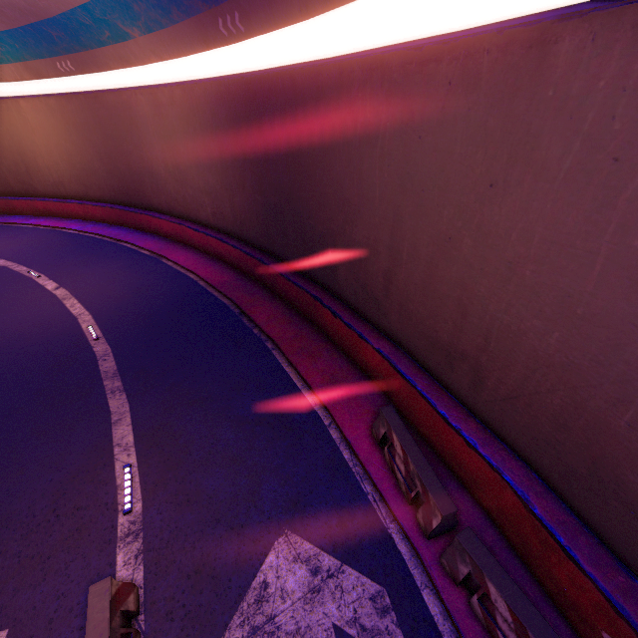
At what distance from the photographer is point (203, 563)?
595cm

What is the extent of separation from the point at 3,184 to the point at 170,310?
24.2m

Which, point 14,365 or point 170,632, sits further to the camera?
point 14,365

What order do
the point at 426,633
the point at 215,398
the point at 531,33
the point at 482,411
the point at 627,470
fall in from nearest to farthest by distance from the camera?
the point at 531,33 < the point at 627,470 < the point at 426,633 < the point at 482,411 < the point at 215,398

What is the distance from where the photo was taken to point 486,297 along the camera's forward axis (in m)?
5.63

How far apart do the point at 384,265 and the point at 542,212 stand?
3981 millimetres

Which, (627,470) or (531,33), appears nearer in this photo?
(531,33)

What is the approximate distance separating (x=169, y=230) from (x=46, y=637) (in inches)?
716

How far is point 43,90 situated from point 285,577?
1142 inches

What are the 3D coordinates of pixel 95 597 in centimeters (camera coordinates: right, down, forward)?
(-347, 432, 495)

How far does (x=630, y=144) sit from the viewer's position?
3.41 metres

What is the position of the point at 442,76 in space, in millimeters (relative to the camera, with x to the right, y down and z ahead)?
(2007, -3956, 5199)

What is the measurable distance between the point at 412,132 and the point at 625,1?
3.25 m

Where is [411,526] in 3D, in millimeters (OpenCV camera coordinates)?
(1794, 4044, 6207)

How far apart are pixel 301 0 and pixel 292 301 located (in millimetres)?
8461

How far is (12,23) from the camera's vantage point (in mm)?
15422

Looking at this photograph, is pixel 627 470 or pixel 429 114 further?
pixel 429 114

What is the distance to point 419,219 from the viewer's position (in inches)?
261

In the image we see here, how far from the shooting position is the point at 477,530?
6.11 meters

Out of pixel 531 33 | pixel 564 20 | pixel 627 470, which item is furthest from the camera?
pixel 627 470

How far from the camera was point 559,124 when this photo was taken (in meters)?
3.94

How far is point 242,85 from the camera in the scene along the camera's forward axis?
1070 cm

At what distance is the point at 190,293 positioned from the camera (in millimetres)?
14383
